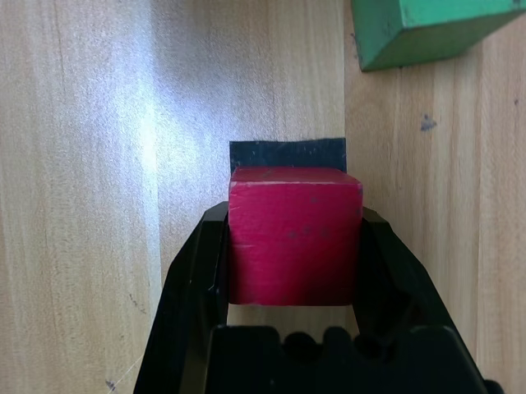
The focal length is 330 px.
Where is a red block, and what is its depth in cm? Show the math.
Pixel: (293, 243)
Opposite edges: (229, 236), (358, 236)
Size in the image = 358 - 229 = 129 px
True size ≈ 4.0 cm
Depth = focal length * true size / size in the image = 330 * 4.0 / 129 = 10.2 cm
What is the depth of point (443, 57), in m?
0.133
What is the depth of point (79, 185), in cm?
14.2
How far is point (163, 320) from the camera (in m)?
0.073
